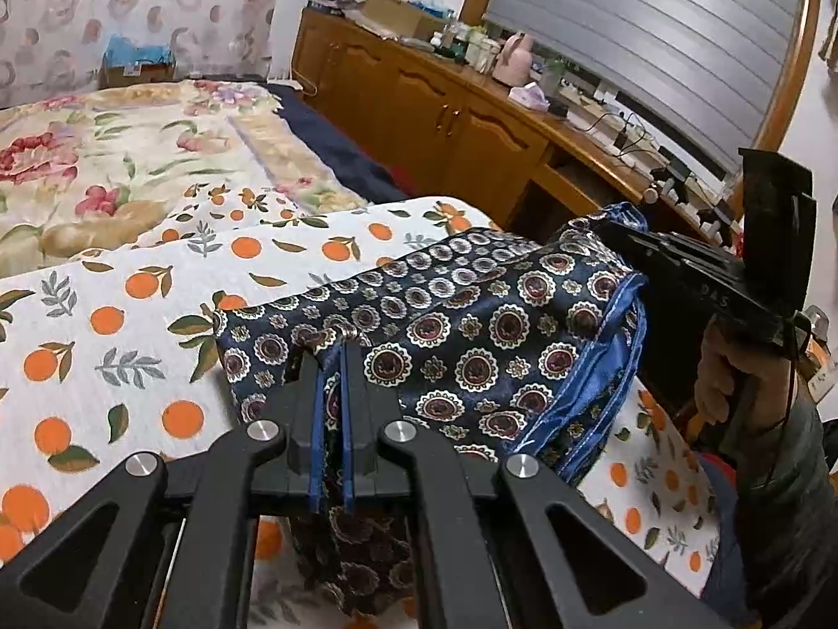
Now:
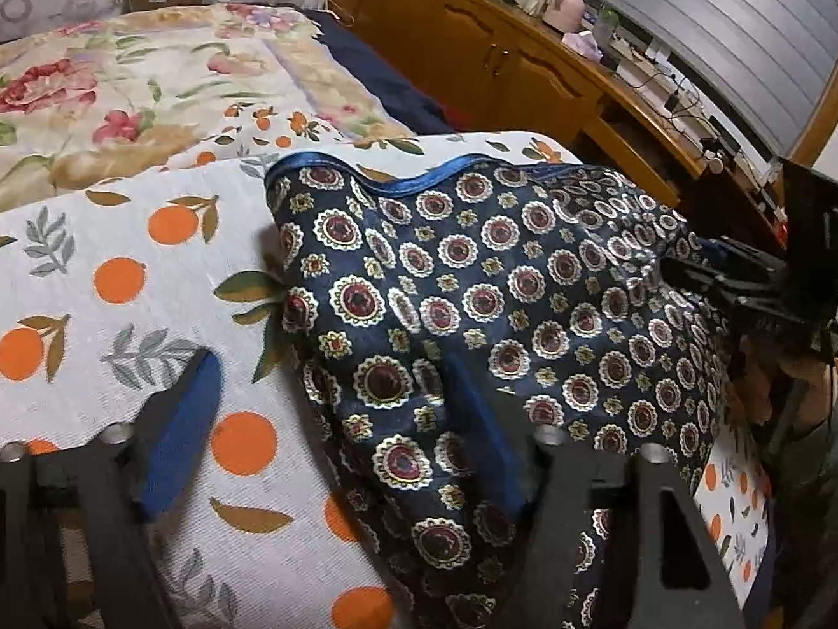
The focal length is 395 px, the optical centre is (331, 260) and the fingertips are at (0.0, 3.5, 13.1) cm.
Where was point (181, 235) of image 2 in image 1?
[147, 293]
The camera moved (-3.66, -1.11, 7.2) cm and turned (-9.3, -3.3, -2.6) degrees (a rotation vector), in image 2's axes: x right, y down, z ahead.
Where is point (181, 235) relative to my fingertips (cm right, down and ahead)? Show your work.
Match in image 1: (147, 293)
Lens distortion: too large to triangulate
Depth by eye ≈ 14.5 cm
Right of the camera ≈ -5.8 cm
Down from the camera ≈ -1.0 cm
Offset = (right, down, depth) - fingertips = (-5.8, -1.0, 14.5) - (0.0, 3.5, 13.1) = (-5.8, -4.5, 1.4) cm
Would closing now pinch that exact spot? no
